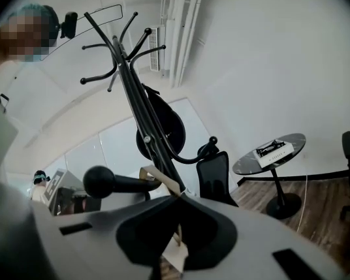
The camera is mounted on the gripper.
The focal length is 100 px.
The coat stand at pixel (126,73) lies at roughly 0.7 feet from the camera.
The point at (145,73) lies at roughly 7.5 feet from the camera.
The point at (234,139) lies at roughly 5.5 feet from the camera.
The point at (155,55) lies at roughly 4.9 feet from the camera.
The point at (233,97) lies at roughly 4.6 feet from the camera.
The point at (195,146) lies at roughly 6.3 feet from the camera.
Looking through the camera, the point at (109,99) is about 6.8 feet away.
